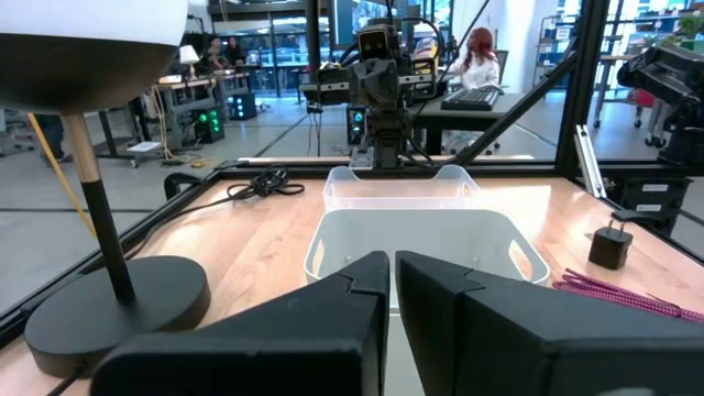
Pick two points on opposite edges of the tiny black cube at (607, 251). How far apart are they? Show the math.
True span ≈ 4.7 cm
Edges: (603, 266), (615, 229)
Span in pixels = √((615 - 603)² + (266 - 229)²) = 39 px
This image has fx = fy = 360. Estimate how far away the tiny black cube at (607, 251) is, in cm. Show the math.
Depth = focal length · true span / span in pixels = 360 · 4.7 / 39 = 43.4 cm
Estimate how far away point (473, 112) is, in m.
1.12
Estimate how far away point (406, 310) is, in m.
0.09
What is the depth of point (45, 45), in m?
0.21
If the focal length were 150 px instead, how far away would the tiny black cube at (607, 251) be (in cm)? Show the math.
Depth = focal length · true span / span in pixels = 150 · 4.7 / 39 = 18.1 cm
